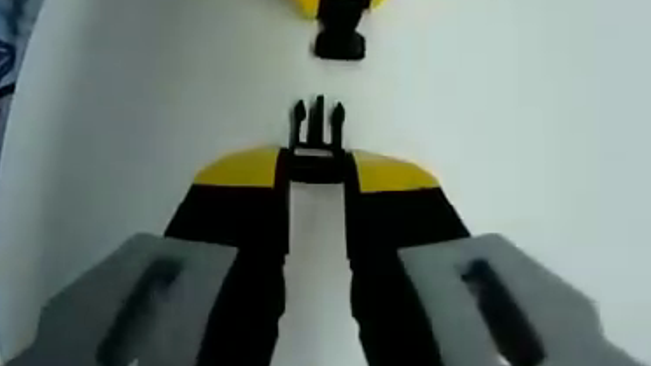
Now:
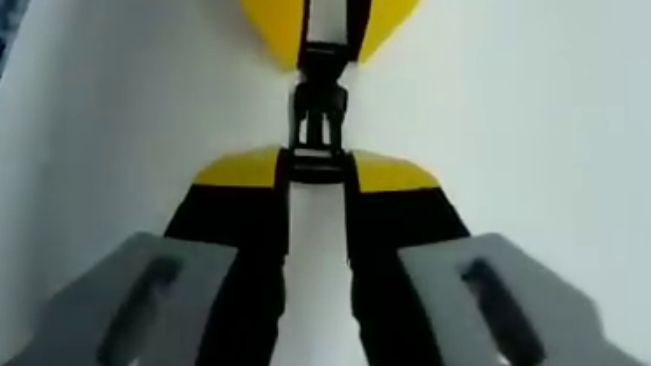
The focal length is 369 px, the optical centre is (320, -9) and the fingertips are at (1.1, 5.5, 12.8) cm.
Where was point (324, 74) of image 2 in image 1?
[342, 22]
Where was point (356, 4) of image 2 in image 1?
out of view
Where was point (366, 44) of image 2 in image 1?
out of view
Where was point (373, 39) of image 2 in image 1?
out of view
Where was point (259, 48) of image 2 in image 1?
out of view
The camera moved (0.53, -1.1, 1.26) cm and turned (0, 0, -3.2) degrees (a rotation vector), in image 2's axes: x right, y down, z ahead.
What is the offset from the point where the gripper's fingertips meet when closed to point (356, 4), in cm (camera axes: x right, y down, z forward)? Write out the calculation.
Same point in image 1: out of view, so can't triangulate
Estimated depth ≈ 13.3 cm
Right of the camera = (x - centre x) × depth / focal length = (356 - 320) × 13.3 / 369 = 1.3 cm
Down from the camera = (y - centre y) × depth / focal length = (4 - (-9)) × 13.3 / 369 = 0.5 cm
Offset = (right, down, depth) - fingertips = (1.3, 0.5, 13.3) - (1.1, 5.5, 12.8) = (0.2, -5.0, 0.5) cm
Between the fingers? no
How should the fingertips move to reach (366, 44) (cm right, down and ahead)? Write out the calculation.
Same point in image 1: out of view, so can't triangulate
Estimated depth ≈ 13.6 cm
Right of the camera = (x - centre x) × depth / focal length = (366 - 320) × 13.6 / 369 = 1.7 cm
Down from the camera = (y - centre y) × depth / focal length = (44 - (-9)) × 13.6 / 369 = 2.0 cm
Offset = (right, down, depth) - fingertips = (1.7, 2.0, 13.6) - (1.1, 5.5, 12.8) = (0.6, -3.5, 0.8) cm
Between the fingers? no
